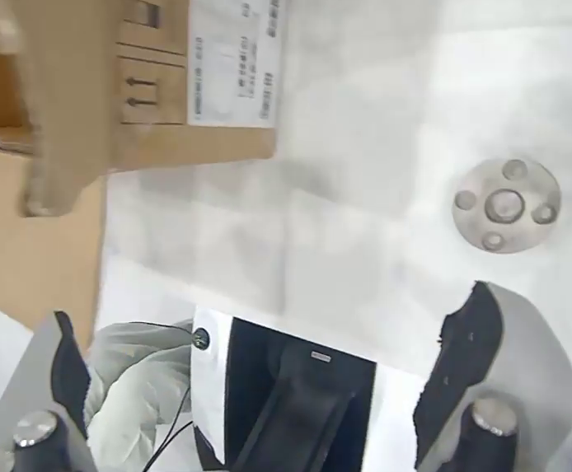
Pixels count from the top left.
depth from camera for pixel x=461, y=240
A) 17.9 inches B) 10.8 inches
B
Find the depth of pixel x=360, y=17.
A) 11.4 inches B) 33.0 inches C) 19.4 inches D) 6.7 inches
A
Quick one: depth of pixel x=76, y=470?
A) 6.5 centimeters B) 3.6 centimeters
A
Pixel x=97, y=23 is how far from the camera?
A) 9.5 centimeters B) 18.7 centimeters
B
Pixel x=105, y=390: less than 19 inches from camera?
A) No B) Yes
A
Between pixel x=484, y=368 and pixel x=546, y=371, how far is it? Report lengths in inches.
0.5 inches
